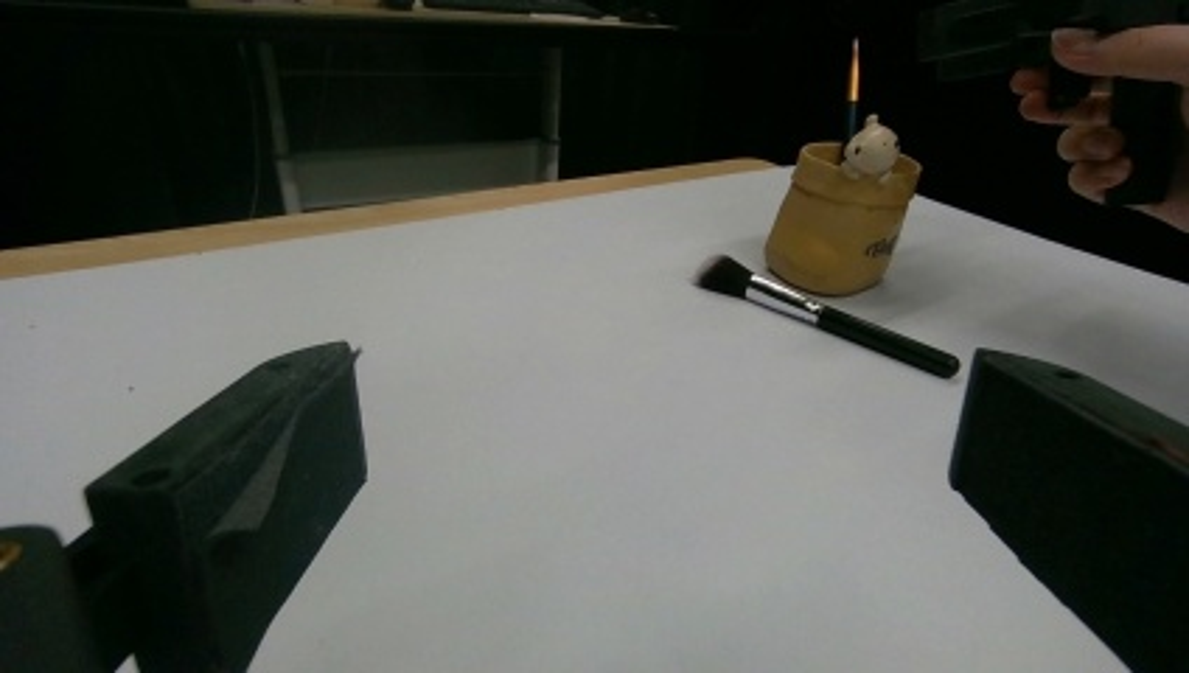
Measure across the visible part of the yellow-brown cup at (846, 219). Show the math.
Real size: about 7.0 cm
Endpoints: (784, 199), (896, 236)
Size in pixels = sqrt((896 - 784)^2 + (236 - 199)^2) = 118 px
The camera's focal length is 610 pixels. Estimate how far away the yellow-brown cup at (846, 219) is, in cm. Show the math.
Depth = focal length * real size / size in pixels = 610 * 7.0 / 118 = 36.2 cm
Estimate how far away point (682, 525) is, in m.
0.217
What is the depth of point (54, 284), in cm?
32.3
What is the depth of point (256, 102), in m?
1.450
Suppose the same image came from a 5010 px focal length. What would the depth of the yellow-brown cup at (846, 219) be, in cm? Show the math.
Depth = focal length * real size / size in pixels = 5010 * 7.0 / 118 = 297.2 cm
